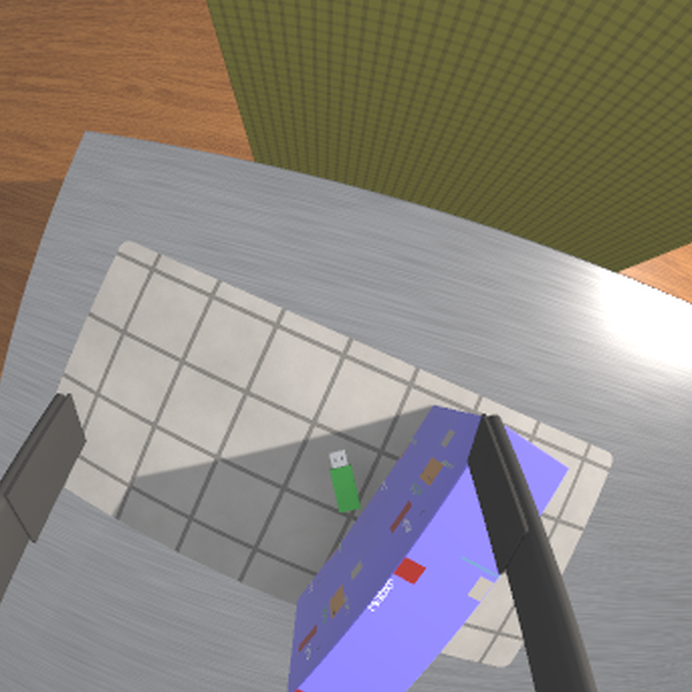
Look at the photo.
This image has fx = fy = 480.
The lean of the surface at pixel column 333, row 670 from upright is 90°.
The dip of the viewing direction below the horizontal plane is 85°.
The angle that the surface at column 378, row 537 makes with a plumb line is 0°.
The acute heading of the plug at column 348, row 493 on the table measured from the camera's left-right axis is 77°.
